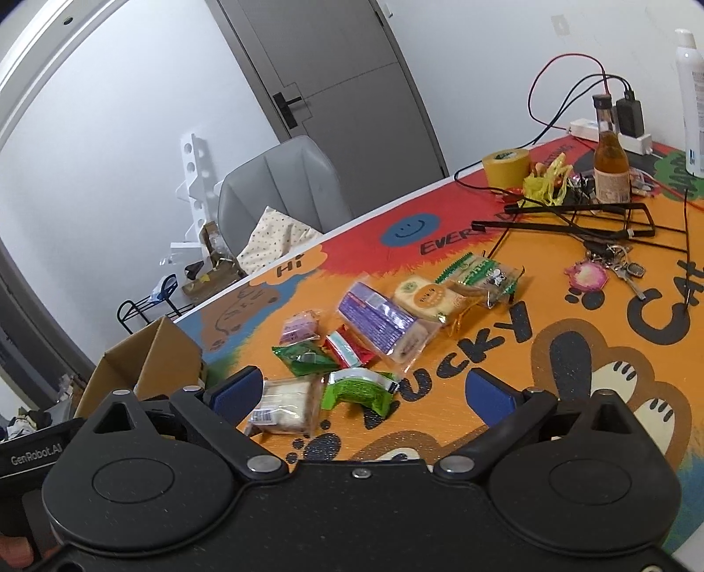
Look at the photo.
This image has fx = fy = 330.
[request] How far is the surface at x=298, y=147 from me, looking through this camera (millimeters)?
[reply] 1046
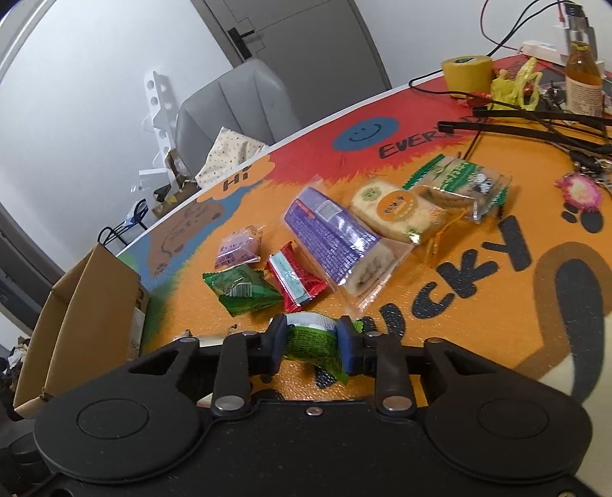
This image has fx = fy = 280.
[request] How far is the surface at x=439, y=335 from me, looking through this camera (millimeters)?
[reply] 153
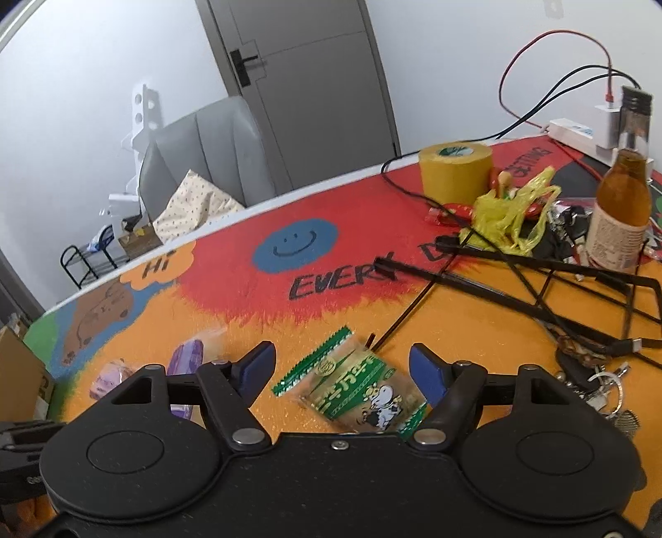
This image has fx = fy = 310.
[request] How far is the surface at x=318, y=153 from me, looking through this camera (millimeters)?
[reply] 1790
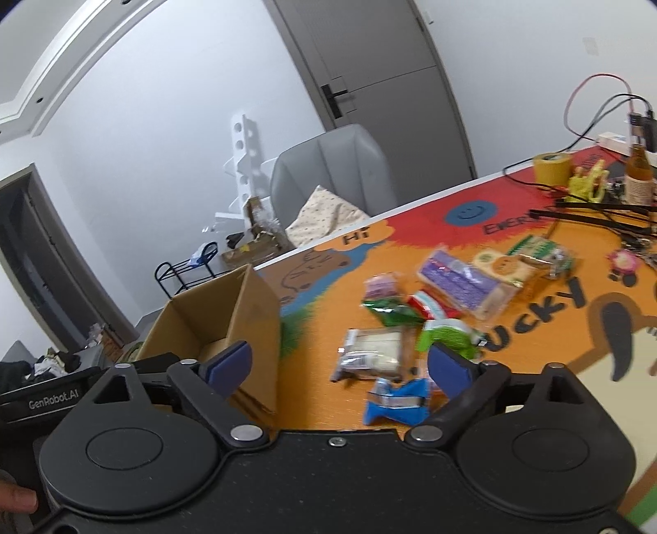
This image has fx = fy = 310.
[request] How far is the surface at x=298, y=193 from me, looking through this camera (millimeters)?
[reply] 1175
